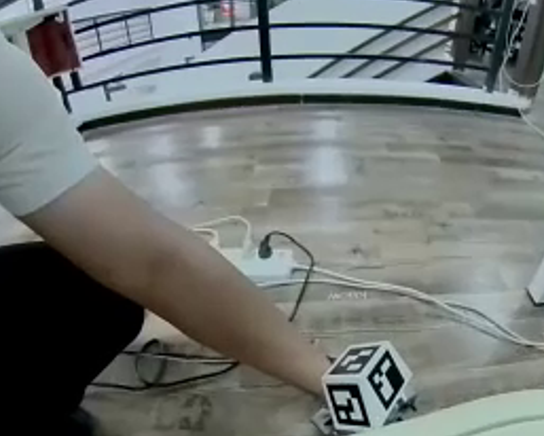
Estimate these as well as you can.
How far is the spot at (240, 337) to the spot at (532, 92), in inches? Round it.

That's roughly 99 inches.

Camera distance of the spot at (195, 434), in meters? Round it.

It's roughly 0.48 meters from the lens.

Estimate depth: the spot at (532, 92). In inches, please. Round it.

Around 69 inches.

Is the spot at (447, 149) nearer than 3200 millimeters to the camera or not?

yes

